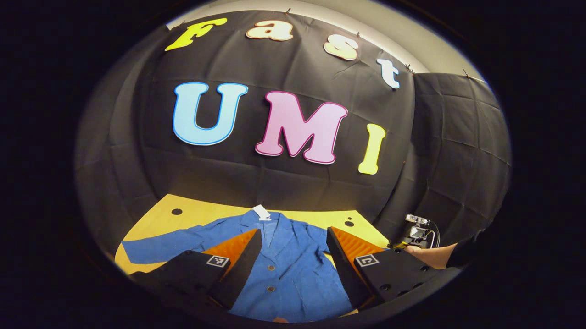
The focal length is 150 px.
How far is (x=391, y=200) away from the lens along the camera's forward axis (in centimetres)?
86.0

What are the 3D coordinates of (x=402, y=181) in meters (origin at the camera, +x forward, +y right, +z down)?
(0.818, 0.773, 0.133)

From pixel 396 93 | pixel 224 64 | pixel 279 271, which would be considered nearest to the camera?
pixel 279 271

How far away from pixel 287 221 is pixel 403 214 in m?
0.83

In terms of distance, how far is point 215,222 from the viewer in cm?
53.3

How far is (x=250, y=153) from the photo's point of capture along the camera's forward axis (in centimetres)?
63.0

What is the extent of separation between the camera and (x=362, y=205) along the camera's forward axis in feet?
2.76

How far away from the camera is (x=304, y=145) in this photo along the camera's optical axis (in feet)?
2.16

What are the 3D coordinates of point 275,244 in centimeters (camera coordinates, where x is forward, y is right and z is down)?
(47.7, -6.8, 34.7)

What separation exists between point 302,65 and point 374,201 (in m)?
1.02

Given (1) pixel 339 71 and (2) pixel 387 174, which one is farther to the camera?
(2) pixel 387 174

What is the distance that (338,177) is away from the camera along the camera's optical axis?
29.03 inches

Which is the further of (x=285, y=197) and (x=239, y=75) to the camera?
(x=285, y=197)

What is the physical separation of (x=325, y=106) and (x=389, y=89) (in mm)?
549

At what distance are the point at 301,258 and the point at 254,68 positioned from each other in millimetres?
907

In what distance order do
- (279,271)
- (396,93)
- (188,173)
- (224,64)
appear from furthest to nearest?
(396,93)
(188,173)
(224,64)
(279,271)

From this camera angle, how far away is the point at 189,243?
0.36 metres

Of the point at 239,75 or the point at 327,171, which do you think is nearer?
the point at 239,75

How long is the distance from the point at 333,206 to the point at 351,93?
0.73 meters

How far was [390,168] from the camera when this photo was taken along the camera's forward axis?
806 mm

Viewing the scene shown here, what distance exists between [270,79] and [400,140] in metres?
0.89

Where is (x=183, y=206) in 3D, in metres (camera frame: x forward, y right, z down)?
(0.567, -0.558, 0.239)

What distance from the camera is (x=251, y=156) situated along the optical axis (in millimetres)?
636
